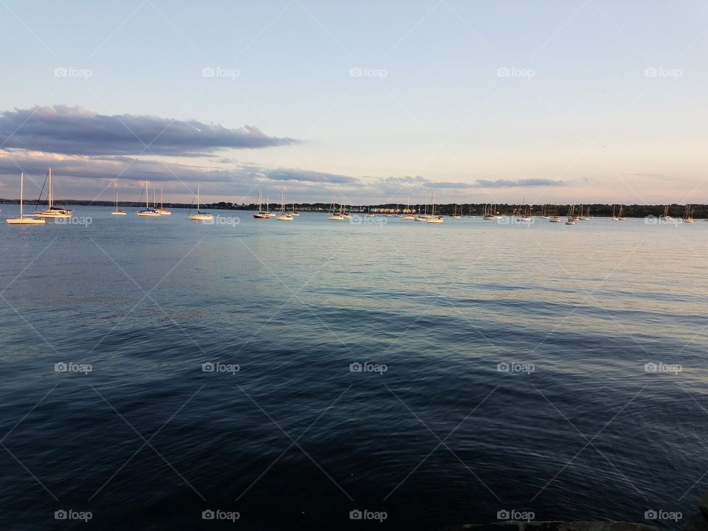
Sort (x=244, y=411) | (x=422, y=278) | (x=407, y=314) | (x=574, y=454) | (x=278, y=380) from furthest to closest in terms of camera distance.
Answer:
(x=422, y=278) > (x=407, y=314) > (x=278, y=380) > (x=244, y=411) > (x=574, y=454)

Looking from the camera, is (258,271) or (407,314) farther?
(258,271)

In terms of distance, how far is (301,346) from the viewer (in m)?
24.1

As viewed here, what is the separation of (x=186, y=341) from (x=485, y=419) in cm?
1670

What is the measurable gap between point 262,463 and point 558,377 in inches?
519

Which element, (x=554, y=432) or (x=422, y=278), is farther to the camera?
(x=422, y=278)

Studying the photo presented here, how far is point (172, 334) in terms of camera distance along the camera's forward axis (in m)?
26.5

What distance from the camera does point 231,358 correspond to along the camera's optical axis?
22.3 m

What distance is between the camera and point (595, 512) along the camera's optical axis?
10.7 m

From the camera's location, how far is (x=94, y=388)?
59.6 feet

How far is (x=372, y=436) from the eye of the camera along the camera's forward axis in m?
14.4

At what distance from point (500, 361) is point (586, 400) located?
15.6 feet

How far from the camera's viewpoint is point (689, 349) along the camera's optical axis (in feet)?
78.4

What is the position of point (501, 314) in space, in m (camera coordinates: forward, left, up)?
(31.84, -10.24, -3.40)

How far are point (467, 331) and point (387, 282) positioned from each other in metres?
20.4

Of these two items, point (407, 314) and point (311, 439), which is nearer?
point (311, 439)

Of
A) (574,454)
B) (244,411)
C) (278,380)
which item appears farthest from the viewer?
(278,380)

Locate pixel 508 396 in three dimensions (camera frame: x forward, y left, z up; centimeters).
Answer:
(1747, -587, -497)

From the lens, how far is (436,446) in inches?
541

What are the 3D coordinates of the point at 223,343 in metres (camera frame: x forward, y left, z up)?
(24.72, 7.04, -4.18)

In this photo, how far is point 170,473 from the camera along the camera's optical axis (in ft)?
40.2

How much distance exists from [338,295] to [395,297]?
4.89 metres

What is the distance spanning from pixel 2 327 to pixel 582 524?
1222 inches
